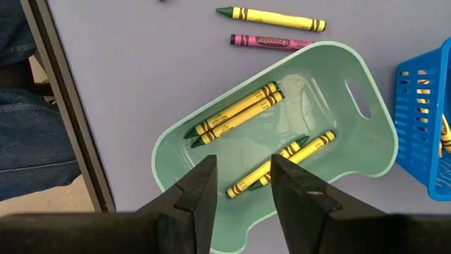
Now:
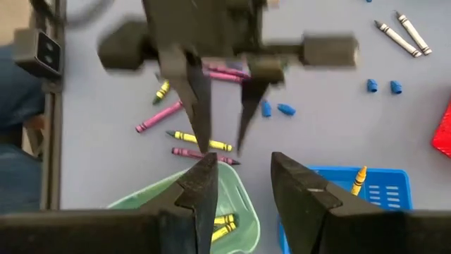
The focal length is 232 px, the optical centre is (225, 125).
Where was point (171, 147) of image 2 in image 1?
[230, 35]
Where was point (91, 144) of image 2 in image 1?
[108, 46]
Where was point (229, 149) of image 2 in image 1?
[321, 28]
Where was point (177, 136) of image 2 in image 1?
[236, 15]
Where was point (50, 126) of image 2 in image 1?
[39, 25]
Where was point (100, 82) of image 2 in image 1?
out of view
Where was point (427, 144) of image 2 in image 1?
out of view
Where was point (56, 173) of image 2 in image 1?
[73, 93]
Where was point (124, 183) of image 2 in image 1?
[170, 97]
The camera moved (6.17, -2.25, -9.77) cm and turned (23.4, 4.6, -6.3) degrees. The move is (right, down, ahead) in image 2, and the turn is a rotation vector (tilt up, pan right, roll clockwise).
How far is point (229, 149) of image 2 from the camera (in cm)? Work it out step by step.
In image 1: (321, 28)
Lens distortion: small
Corrected for the turn = (321, 28) rotated by (-23.4, -4.6, 6.3) degrees = (298, 138)
Parallax in x = 298 - 229 = 69 px
Pixels from centre = 298 - 225 = 73 px
Depth = (focal length * move right - pixels from centre * move ahead) / parallax = (232 * 6.17 - 73 * (-9.77)) / 69 = (1431.44 - (-713.21)) / 69 = 2144.65 / 69 = 31.1 cm
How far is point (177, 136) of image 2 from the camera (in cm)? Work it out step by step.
In image 1: (236, 15)
Lens distortion: small
Corrected for the turn = (236, 15) rotated by (-23.4, -4.6, 6.3) degrees = (223, 118)
Parallax in x = 223 - 177 = 46 px
Pixels from centre = 223 - 225 = -2 px
Depth = (focal length * move right - pixels from centre * move ahead) / parallax = (232 * 6.17 - (-2) * (-9.77)) / 46 = (1431.44 - 19.54) / 46 = 1411.9 / 46 = 30.7 cm
